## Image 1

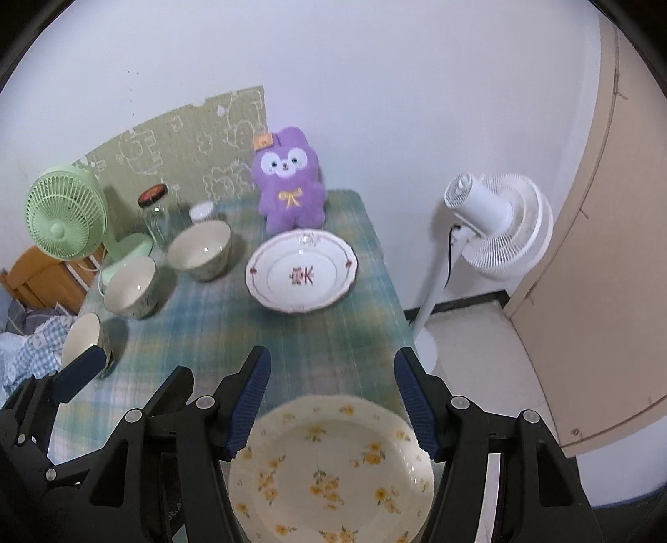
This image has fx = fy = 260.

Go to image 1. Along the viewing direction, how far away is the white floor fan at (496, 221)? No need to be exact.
49 cm
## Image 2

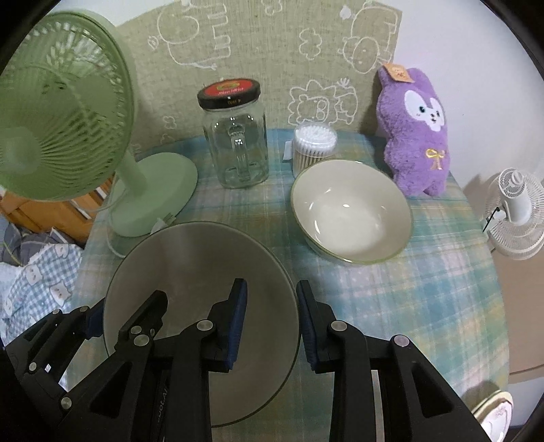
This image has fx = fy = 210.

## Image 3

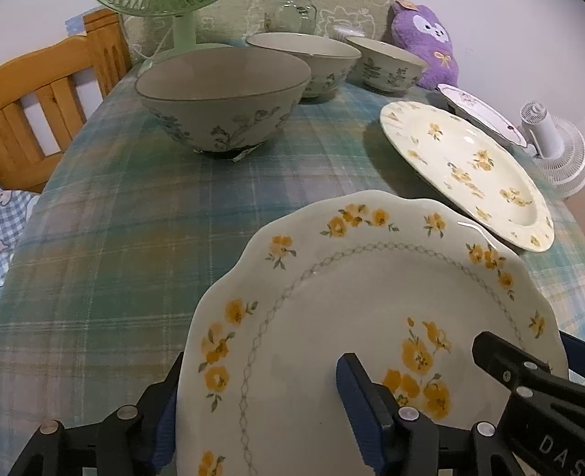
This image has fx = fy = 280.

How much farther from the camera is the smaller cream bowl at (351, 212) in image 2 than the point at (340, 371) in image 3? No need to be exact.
12 cm
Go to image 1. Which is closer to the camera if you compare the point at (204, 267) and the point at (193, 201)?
the point at (204, 267)
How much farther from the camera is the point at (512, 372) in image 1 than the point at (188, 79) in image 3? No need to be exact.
76 cm
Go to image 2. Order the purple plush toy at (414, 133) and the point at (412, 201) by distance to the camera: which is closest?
the purple plush toy at (414, 133)
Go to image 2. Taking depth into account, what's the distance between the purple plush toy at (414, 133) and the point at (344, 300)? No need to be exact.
25 cm
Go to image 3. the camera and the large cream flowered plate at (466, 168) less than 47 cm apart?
yep
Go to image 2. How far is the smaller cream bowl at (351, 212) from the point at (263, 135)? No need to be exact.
14 cm
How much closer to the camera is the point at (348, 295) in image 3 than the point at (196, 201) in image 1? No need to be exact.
42 cm
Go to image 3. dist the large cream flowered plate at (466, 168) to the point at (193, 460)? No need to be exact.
33 cm
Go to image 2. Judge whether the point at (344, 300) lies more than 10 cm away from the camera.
yep
